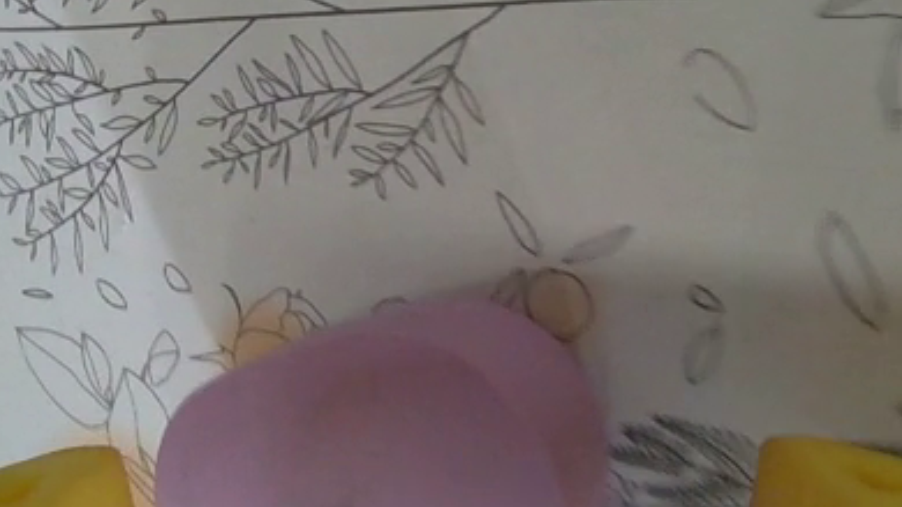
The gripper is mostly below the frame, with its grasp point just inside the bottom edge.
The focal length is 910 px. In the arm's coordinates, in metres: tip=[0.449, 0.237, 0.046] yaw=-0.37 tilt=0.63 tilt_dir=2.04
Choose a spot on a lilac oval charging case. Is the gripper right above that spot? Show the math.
Lilac oval charging case: at (382, 494)
Spot straight below the gripper: (453, 481)
Error right in the image ≈ -0.009 m
Error up in the image ≈ -0.002 m
Image right, in the arm's axes = (cos(yaw), sin(yaw)) = (cos(-0.37), sin(-0.37)) = (0.932, -0.362)
Image up, in the arm's axes = (-sin(yaw), cos(yaw)) = (0.362, 0.932)
Move = error right × image right + error up × image up = -0.009 × (0.932, -0.362) + (-0.002) × (0.362, 0.932) = (-0.009, 0.001) m
Goal = tip + move = (0.449, 0.237) + (-0.009, 0.001) = (0.440, 0.238) m
Length of the move = √((-0.009)² + 0.001²) = 0.009 m
Lined up (within 0.02 m)? 0.009 < 0.02, so yes
